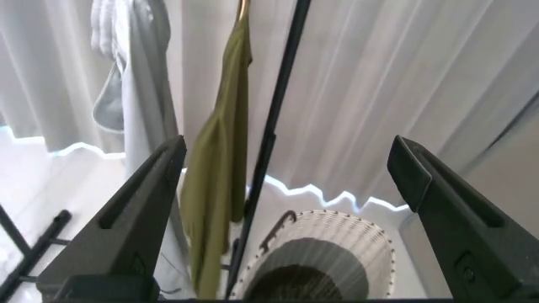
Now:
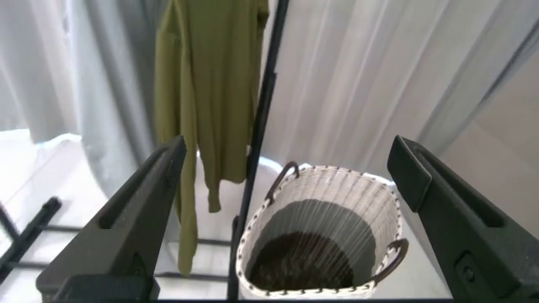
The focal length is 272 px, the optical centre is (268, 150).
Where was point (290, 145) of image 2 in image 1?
[295, 168]
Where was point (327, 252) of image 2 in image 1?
[322, 285]
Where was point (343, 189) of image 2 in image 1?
[340, 231]
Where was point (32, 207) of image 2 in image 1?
[43, 219]
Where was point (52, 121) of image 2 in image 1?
[67, 131]
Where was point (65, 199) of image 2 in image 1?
[75, 211]
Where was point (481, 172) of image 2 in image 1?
hidden
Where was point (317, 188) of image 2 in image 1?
[315, 229]
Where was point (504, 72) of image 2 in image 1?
[523, 111]
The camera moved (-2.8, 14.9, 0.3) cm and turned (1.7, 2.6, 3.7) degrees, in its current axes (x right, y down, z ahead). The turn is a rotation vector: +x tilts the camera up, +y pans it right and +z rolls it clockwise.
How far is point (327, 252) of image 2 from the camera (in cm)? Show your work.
In image 1: (322, 285)
Lens distortion: small
Corrected for the turn = (322, 285) rotated by (-1.7, -2.6, -3.7) degrees = (319, 291)
Shift in y = 291 - 252 = 39 px
Pixels from centre = 291 - 150 = 141 px
Depth = (focal length × move down - pixels from centre × move ahead) / shift = (272 × 14.9 - 141 × 0.3) / 39 = (4052.8 - 42.3) / 39 = 4010.5 / 39 = 102.8 cm
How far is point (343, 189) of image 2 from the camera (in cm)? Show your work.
In image 1: (340, 231)
Lens distortion: small
Corrected for the turn = (340, 231) rotated by (-1.7, -2.6, -3.7) degrees = (333, 234)
Shift in y = 234 - 189 = 45 px
Pixels from centre = 234 - 150 = 84 px
Depth = (focal length × move down - pixels from centre × move ahead) / shift = (272 × 14.9 - 84 × 0.3) / 45 = (4052.8 - 25.2) / 45 = 4027.6 / 45 = 89.5 cm
